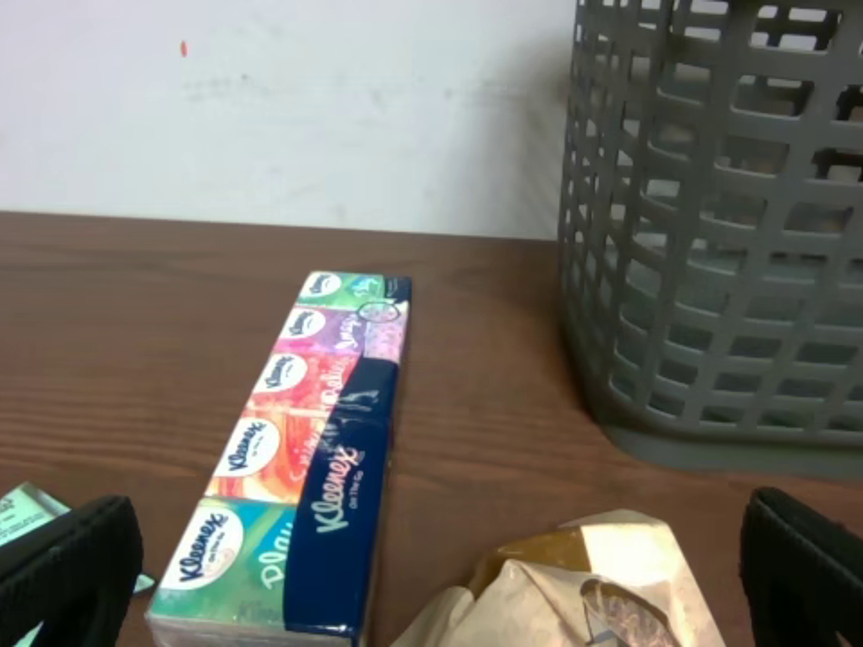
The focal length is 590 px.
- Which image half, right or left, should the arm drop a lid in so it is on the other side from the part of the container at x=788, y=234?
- Left
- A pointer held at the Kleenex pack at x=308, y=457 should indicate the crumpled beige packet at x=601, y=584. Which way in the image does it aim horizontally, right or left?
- Right
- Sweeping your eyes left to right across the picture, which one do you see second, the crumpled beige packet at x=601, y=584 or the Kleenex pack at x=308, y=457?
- The crumpled beige packet
